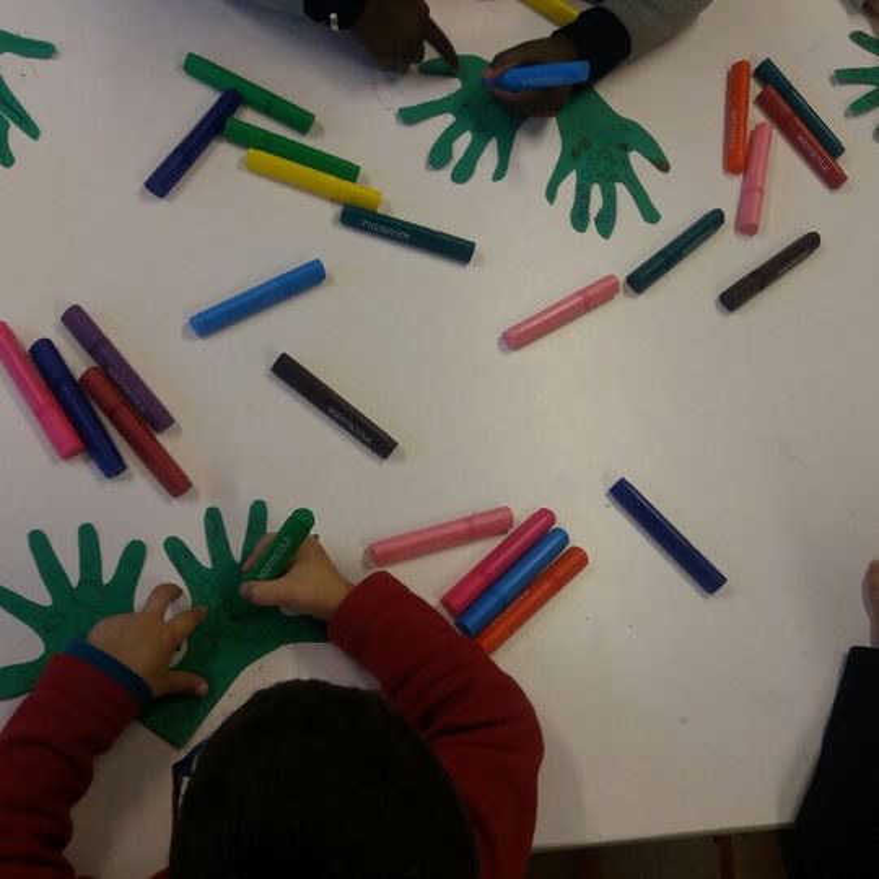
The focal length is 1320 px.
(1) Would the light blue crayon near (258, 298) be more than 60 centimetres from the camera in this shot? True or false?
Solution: True.
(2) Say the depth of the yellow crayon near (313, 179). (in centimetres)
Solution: 112.9 centimetres.
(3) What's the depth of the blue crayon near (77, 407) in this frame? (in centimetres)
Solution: 102.9 centimetres.
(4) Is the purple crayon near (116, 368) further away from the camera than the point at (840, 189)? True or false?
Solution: False.
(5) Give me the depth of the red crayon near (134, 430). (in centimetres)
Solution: 103.1 centimetres.
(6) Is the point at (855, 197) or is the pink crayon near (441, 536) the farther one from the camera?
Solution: The point at (855, 197).
